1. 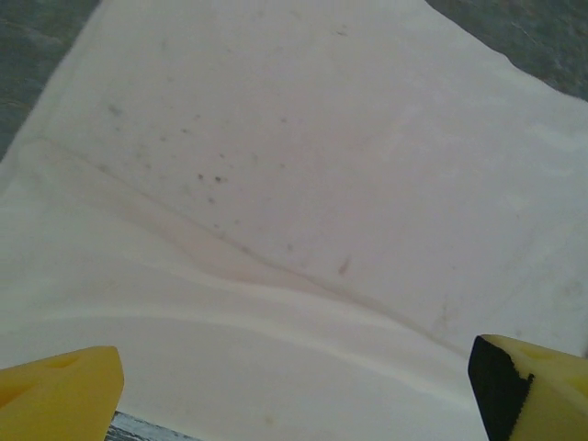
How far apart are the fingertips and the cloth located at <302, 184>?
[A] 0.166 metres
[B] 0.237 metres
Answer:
A
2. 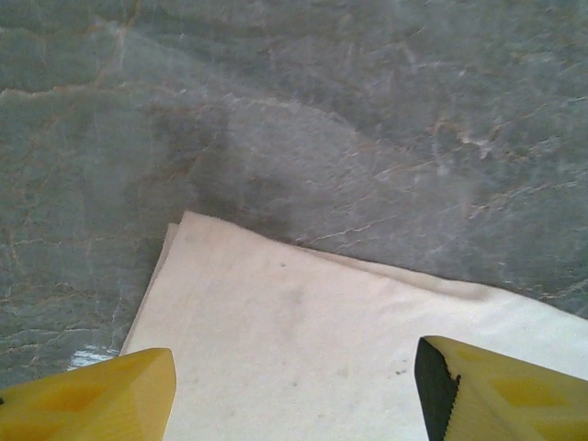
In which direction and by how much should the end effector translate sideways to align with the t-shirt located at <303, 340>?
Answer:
Right: 0.005 metres.
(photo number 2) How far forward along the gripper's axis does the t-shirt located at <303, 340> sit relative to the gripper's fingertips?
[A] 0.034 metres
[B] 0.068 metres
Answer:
B
